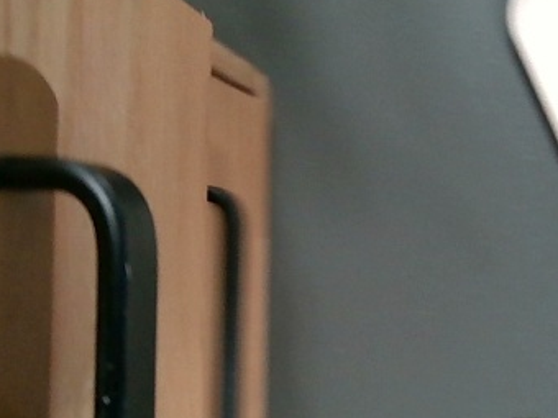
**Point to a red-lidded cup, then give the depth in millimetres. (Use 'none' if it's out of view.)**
none

**Please report the distance between the lens and the surface at x=340, y=76. Reply in plain English.**
The depth at the surface at x=340, y=76 is 388 millimetres.

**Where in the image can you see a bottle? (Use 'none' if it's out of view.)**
none

**Please estimate how far the surface at x=301, y=33 lies from the black handle at x=122, y=312. Reply in plain English. (Use 'none' if it's out of view.)**
The distance of the surface at x=301, y=33 from the black handle at x=122, y=312 is about 298 millimetres.

**For this image, is the camera closer to the surface at x=9, y=333 or not, when compared with the surface at x=486, y=125? Answer yes or no.**
yes

